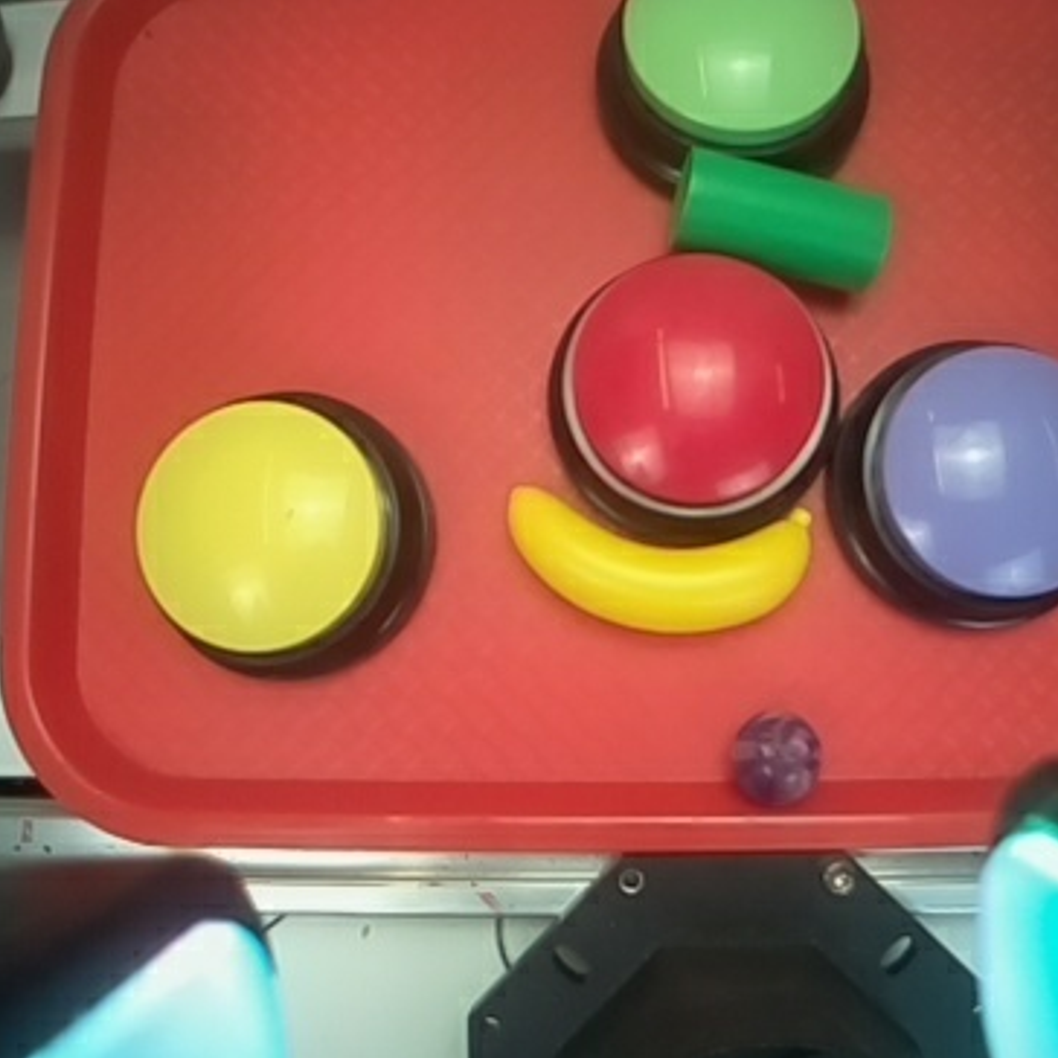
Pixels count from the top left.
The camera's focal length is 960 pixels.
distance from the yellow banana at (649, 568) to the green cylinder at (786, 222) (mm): 105
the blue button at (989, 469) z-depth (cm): 25.9
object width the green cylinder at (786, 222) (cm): 2.7
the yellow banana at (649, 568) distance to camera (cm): 26.8
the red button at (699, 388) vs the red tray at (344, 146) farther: red tray
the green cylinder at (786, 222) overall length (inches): 2.4
